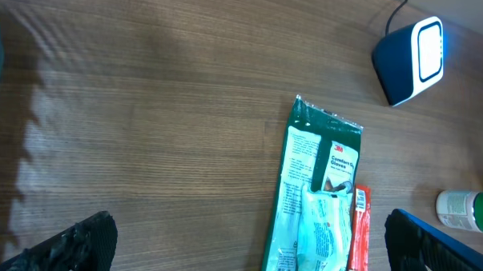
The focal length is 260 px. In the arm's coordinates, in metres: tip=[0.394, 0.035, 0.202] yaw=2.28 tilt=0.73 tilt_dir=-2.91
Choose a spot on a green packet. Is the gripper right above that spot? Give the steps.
Green packet: at (323, 136)
Where the gripper would land: (176, 195)
Offset right in the image ~ 0.196 m
Offset up in the image ~ 0.082 m
Image right, in the arm's axes = (cos(yaw), sin(yaw)) = (cos(2.28), sin(2.28)) = (-0.651, 0.759)
Image up, in the arm's axes = (-sin(yaw), cos(yaw)) = (-0.759, -0.651)
Move = offset right * image right + offset up * image up = 0.196 * (-0.651, 0.759) + 0.082 * (-0.759, -0.651) = (-0.190, 0.095) m
Target = tip + move = (0.394, 0.035) + (-0.190, 0.095) = (0.204, 0.130) m
Distance to move = sqrt((-0.190)**2 + 0.095**2) = 0.212 m
Lined up (within 0.02 m)? 0.212 >= 0.02, so no
